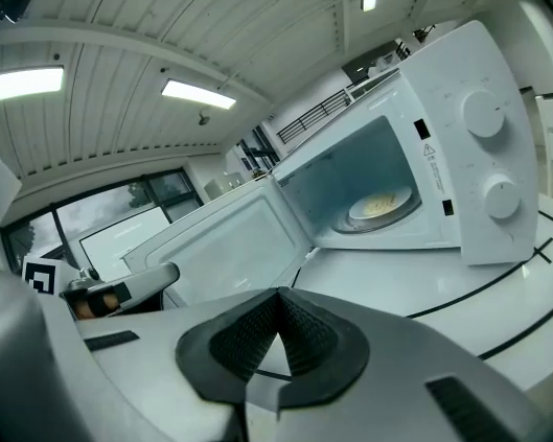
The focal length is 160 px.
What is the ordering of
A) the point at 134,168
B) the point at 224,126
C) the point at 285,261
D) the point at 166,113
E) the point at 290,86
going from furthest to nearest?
1. the point at 224,126
2. the point at 290,86
3. the point at 134,168
4. the point at 166,113
5. the point at 285,261

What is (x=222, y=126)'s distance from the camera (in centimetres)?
309.8

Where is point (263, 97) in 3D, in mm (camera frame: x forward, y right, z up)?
(2545, -252, 2374)

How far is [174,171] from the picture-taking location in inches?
117.69

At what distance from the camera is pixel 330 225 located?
41.0 cm

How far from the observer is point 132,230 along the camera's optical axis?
1600 millimetres

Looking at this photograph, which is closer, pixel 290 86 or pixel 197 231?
pixel 197 231

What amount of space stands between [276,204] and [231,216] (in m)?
0.118

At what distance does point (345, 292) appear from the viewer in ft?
0.794

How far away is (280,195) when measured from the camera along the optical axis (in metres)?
0.395

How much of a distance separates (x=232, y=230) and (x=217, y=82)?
2670 millimetres

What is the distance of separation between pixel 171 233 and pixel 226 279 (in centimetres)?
13.1

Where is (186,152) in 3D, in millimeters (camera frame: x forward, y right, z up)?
(2963, -1947, 1468)

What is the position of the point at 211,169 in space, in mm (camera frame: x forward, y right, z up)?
(3474, -1540, 1202)

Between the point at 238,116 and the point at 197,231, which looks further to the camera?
the point at 238,116

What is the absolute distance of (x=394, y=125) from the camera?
142 mm

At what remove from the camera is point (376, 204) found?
0.321m

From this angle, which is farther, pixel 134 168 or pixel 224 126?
pixel 224 126

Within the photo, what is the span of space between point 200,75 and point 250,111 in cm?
170.5

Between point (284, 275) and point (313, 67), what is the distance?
3883 mm

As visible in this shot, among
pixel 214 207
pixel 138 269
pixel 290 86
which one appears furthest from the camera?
pixel 290 86

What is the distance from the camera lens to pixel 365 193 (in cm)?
48.1

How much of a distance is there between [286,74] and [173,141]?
259.5 cm
